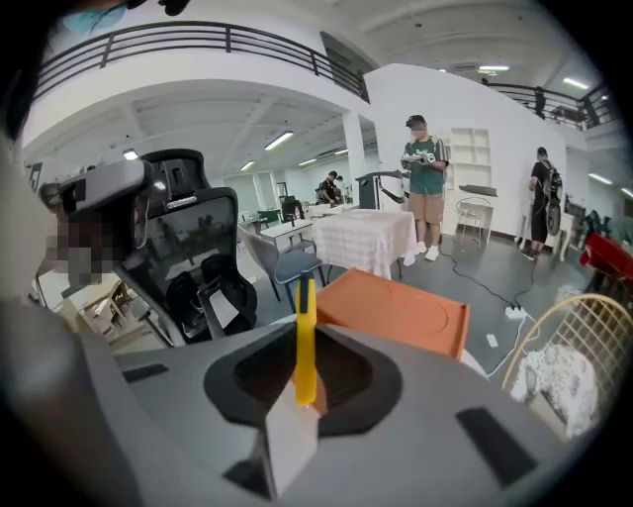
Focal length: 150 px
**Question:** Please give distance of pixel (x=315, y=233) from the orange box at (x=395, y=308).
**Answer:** It comes to 1.17m.

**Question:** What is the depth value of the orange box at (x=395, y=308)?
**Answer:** Roughly 0.23m from the viewpoint.

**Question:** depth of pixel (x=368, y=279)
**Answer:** 0.31m or so.

